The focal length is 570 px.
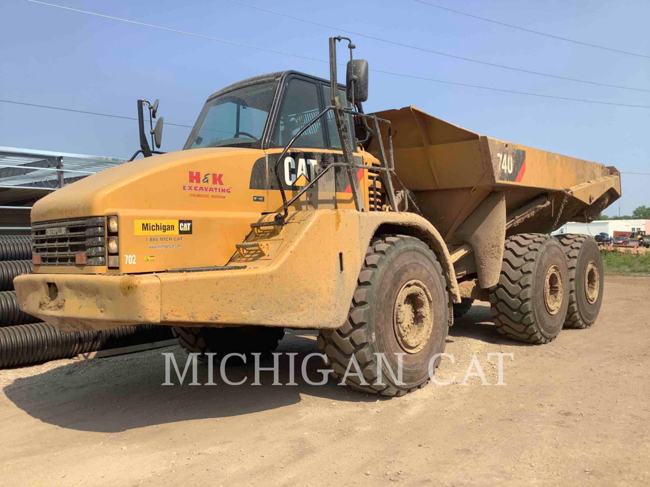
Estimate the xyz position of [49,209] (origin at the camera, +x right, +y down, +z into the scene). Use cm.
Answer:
(-211, -26, 438)

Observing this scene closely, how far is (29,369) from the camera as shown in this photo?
6.57m

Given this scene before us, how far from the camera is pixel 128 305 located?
364cm

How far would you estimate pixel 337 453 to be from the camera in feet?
12.2

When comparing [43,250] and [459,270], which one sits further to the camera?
[459,270]

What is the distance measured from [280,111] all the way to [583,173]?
593 cm

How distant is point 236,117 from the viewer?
5.16 metres

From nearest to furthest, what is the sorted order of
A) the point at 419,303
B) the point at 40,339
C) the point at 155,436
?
the point at 155,436, the point at 419,303, the point at 40,339

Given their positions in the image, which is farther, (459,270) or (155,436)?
(459,270)

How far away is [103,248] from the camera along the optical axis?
3863mm

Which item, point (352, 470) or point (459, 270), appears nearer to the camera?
point (352, 470)

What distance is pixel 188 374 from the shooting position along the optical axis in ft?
19.7

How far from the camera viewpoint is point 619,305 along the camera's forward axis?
403 inches

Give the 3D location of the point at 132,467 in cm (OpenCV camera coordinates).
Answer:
(-120, 140, 356)

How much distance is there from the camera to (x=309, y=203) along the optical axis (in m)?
4.89

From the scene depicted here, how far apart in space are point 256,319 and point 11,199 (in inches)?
353

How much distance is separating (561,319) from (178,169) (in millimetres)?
5489

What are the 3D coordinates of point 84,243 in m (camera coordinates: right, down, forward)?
(-1.68, 0.00, 4.00)

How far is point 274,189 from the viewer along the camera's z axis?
4.82m

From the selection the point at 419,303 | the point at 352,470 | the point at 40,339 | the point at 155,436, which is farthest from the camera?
the point at 40,339

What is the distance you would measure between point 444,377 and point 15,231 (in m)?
8.37

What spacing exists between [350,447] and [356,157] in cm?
264

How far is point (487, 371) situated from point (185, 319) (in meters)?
3.25
